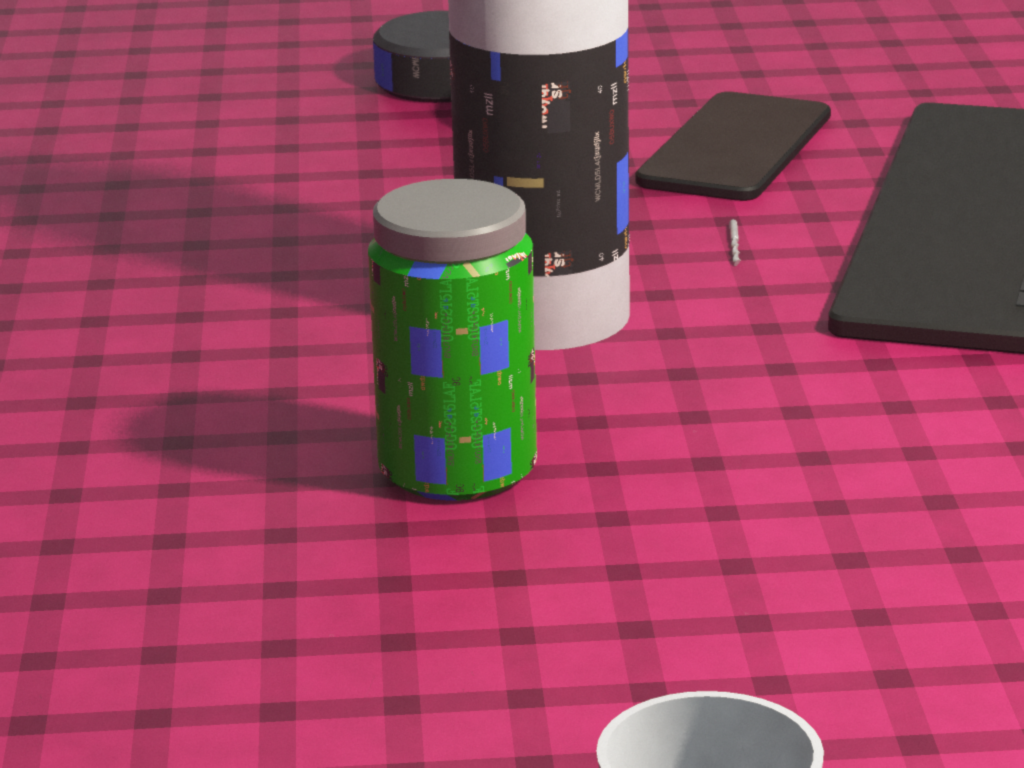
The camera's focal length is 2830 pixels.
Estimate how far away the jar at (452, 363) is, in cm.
126.5
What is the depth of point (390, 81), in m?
1.758
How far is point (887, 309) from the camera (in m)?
1.424
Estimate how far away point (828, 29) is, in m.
1.868
